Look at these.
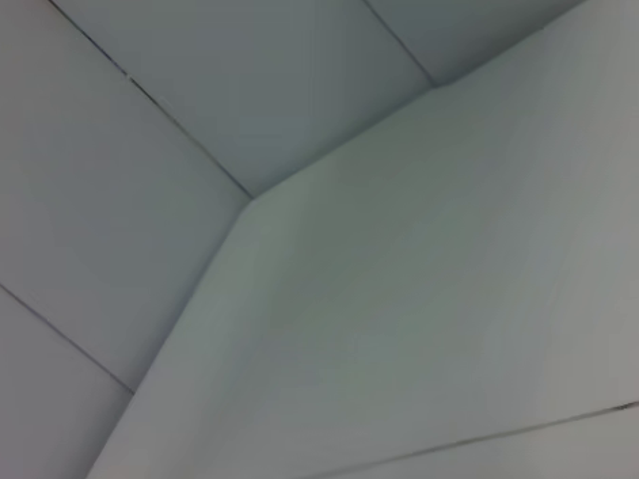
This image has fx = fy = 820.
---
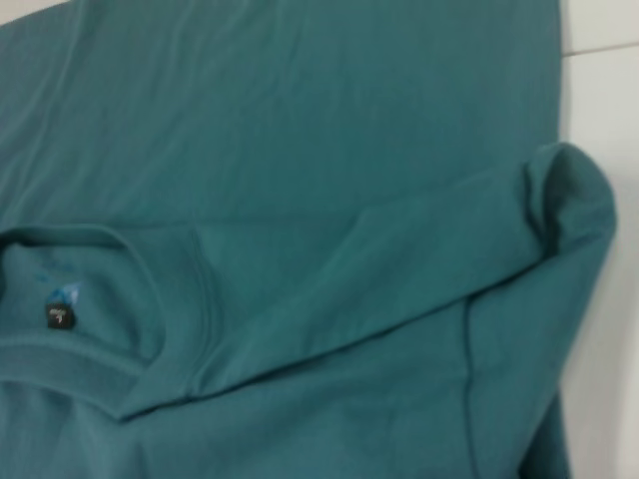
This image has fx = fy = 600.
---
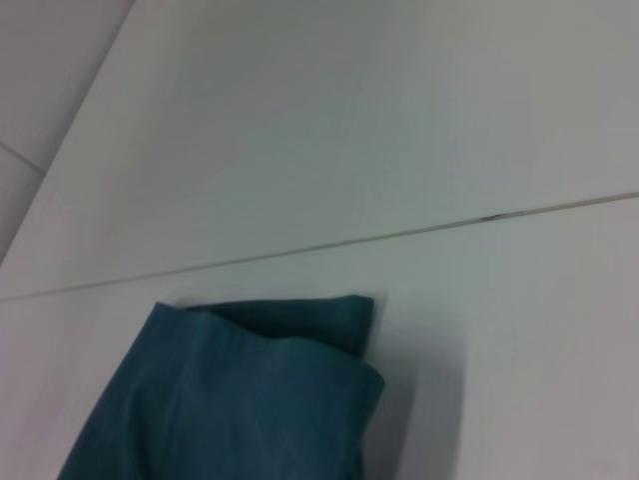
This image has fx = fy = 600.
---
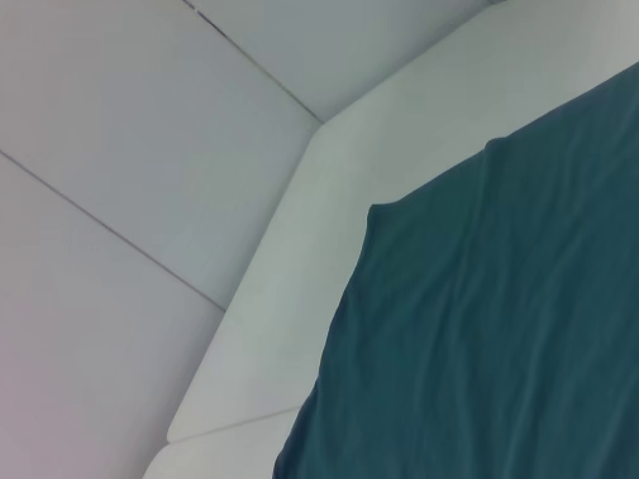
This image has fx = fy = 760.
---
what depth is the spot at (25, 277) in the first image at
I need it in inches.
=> 40.0
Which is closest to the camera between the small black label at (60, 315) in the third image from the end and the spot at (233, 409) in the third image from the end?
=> spot at (233, 409) in the third image from the end
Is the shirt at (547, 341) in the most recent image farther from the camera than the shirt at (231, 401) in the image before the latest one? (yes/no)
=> Yes
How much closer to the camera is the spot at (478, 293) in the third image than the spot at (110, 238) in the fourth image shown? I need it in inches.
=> 27.6
